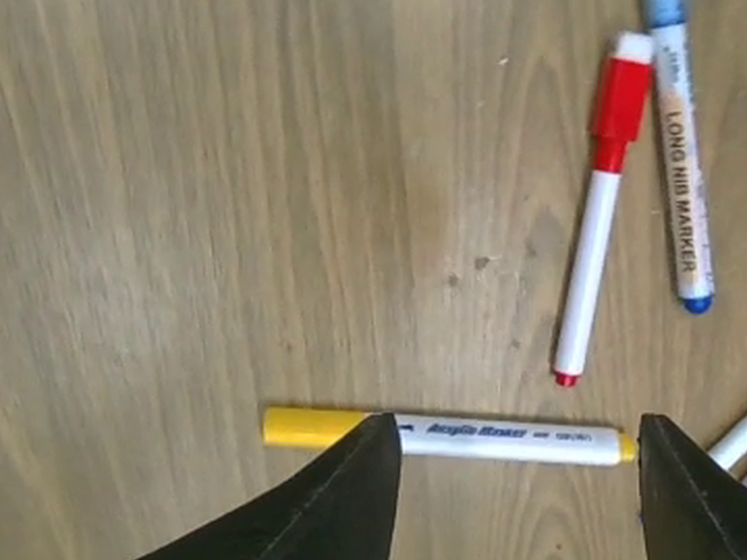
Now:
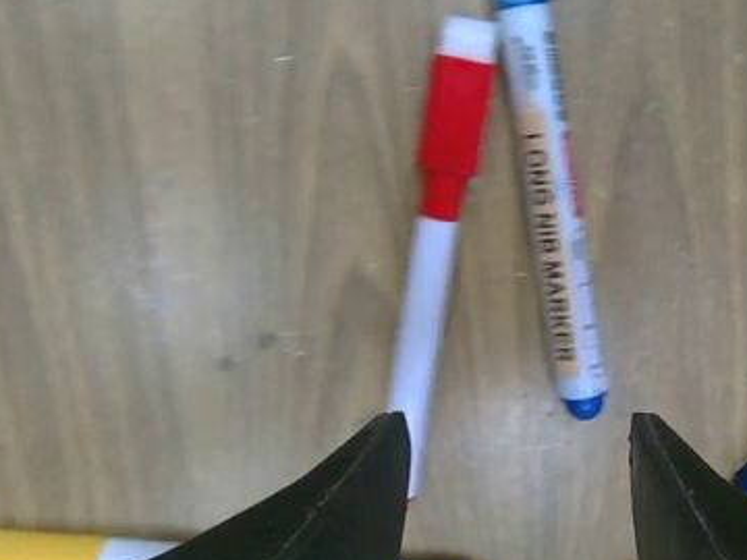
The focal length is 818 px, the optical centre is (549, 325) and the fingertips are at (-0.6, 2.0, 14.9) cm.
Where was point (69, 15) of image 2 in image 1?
[362, 32]
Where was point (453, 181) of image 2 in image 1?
[619, 146]
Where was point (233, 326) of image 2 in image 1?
[458, 253]
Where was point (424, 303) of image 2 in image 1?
[594, 233]
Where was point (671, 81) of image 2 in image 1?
out of view
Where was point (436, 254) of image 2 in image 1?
[605, 197]
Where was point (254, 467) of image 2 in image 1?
[466, 359]
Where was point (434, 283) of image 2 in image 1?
[602, 218]
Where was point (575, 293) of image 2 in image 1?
[697, 222]
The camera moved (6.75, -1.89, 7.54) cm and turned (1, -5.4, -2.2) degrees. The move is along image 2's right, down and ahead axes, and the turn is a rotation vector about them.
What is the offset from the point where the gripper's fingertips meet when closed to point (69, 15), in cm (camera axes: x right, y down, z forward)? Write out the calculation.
In image 1: (362, 32)
Lens distortion: small
Corrected for the turn = (362, 32) rotated by (-1, 5.4, 2.2) degrees = (453, 47)
Shift in x = 453 - 69 = 384 px
Pixels from centre = 453 - 549 = -96 px
Depth = (focal length * move right - pixels from centre * move ahead) / shift = (818 * 6.75 - (-96) * 7.54) / 384 = (5521.5 - (-723.84)) / 384 = 6245.34 / 384 = 16.3 cm
Right of the camera = (x - centre x) * depth / focal length = (69 - 549) * 16.3 / 818 = -9.6 cm
Down from the camera = (y - centre y) * depth / focal length = (15 - 325) * 16.3 / 818 = -6.2 cm
Offset = (right, down, depth) - fingertips = (-9.6, -6.2, 16.3) - (-0.6, 2.0, 14.9) = (-9.0, -8.2, 1.4) cm
Is that point where the fingertips would close? no
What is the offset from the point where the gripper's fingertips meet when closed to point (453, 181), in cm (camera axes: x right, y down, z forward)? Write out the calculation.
In image 1: (619, 146)
Lens distortion: small
Corrected for the turn = (619, 146) rotated by (-1, 5.4, 2.2) degrees = (704, 163)
Shift in x = 704 - 453 = 251 px
Pixels from centre = 704 - 549 = 155 px
Depth = (focal length * move right - pixels from centre * move ahead) / shift = (818 * 6.75 - 155 * 7.54) / 251 = (5521.5 - 1168.7) / 251 = 4352.8 / 251 = 17.3 cm
Right of the camera = (x - centre x) * depth / focal length = (453 - 549) * 17.3 / 818 = -2.0 cm
Down from the camera = (y - centre y) * depth / focal length = (181 - 325) * 17.3 / 818 = -3.0 cm
Offset = (right, down, depth) - fingertips = (-2.0, -3.0, 17.3) - (-0.6, 2.0, 14.9) = (-1.4, -5.0, 2.4) cm
Is that point where the fingertips would close? no
